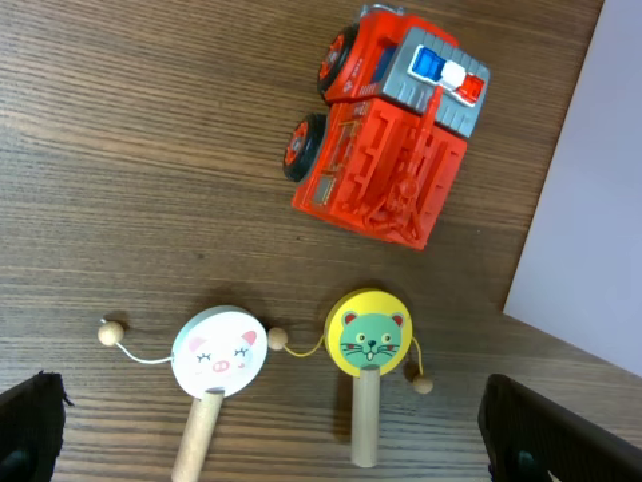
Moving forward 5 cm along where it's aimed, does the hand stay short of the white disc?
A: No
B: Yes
B
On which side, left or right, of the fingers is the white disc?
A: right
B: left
B
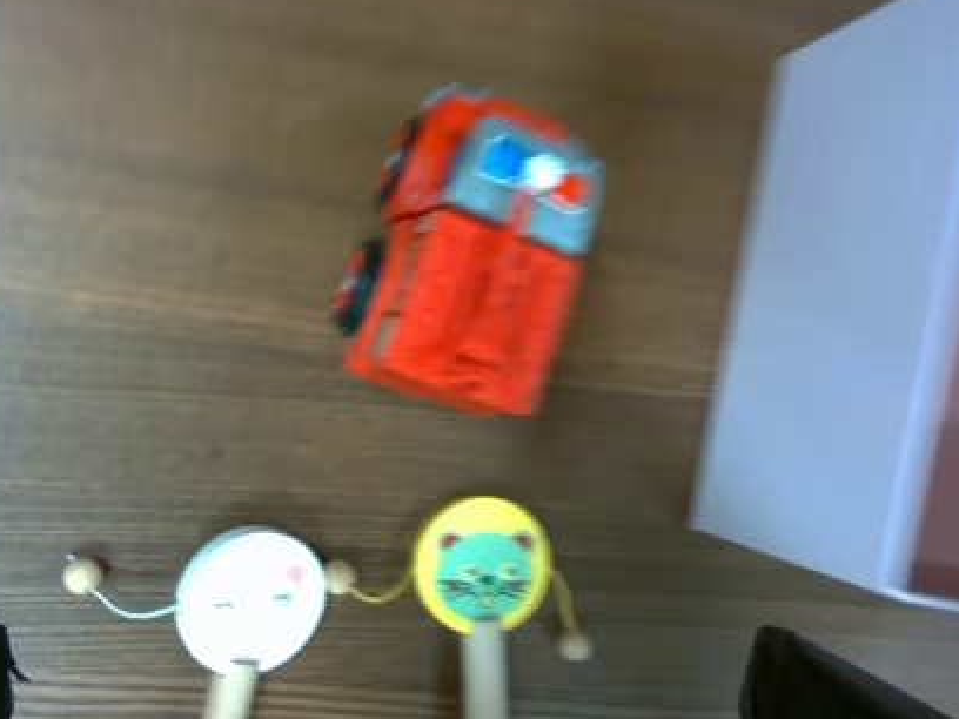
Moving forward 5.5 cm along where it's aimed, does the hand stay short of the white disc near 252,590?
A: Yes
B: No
A
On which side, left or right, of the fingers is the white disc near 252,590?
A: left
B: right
A
